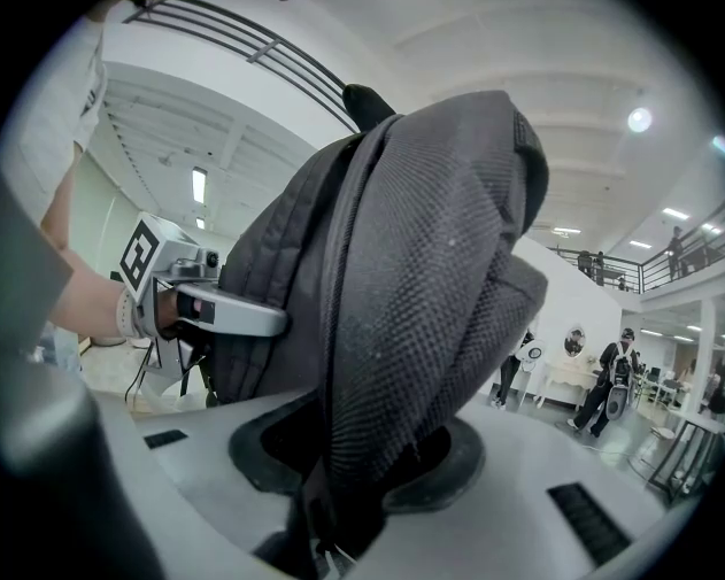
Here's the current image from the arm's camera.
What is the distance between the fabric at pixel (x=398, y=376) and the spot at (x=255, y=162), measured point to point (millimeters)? 2436 mm.
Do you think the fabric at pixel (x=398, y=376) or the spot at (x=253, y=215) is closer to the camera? The fabric at pixel (x=398, y=376).
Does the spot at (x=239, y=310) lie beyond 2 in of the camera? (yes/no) Yes.
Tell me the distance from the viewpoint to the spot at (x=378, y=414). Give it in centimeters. 6.7 cm.
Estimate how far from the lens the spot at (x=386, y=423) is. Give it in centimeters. 6.5 cm.
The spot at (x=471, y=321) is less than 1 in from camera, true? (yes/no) No.
